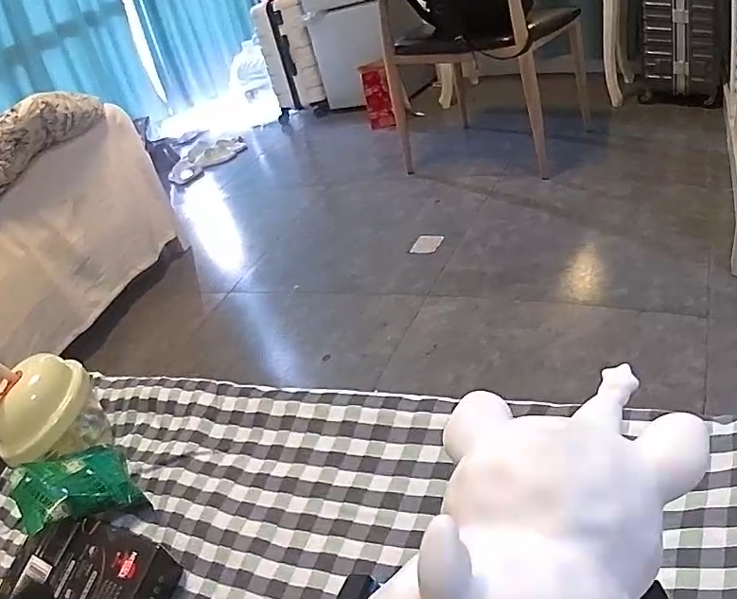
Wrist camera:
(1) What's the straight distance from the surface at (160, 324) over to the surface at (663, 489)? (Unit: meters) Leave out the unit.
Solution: 1.65
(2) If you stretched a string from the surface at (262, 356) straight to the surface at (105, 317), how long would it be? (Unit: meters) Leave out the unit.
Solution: 0.77
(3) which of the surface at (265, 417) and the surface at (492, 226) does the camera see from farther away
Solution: surface at (492, 226)
